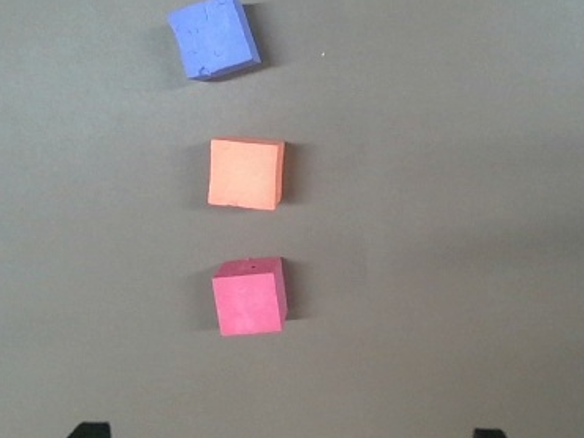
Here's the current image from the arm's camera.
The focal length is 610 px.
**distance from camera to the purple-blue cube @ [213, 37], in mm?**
approx. 533 mm

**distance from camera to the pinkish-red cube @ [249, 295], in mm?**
approx. 582 mm

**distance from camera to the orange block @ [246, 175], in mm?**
approx. 559 mm

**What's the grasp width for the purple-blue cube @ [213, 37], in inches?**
approx. 2.6 in

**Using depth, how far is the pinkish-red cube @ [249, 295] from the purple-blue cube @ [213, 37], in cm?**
approx. 23.7 cm

